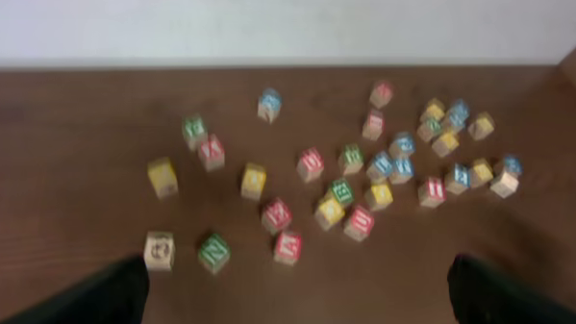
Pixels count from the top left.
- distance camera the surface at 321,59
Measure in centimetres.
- 65.6 centimetres
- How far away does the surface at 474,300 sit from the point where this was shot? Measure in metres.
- 0.077 metres
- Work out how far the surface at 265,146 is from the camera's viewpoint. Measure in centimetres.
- 52.8 centimetres
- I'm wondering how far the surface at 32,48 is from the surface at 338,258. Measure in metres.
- 0.578 metres
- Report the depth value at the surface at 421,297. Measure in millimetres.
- 444 millimetres
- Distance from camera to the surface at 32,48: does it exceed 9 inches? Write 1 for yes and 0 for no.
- 1
